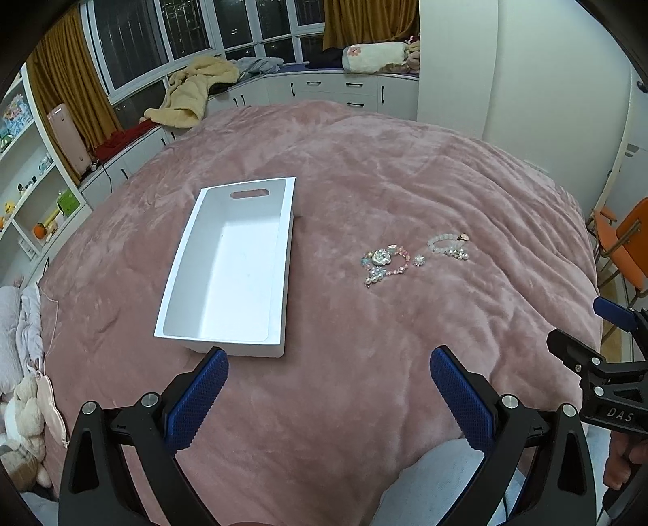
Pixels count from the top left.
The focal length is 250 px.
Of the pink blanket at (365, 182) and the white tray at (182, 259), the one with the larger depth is the pink blanket.
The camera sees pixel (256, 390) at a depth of 33 cm.
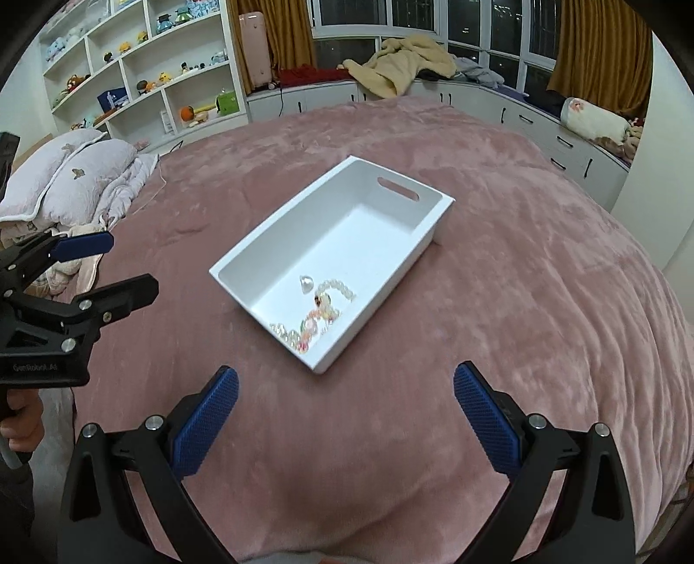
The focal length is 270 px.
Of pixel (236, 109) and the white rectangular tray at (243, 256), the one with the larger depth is pixel (236, 109).
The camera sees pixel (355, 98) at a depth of 141 cm.
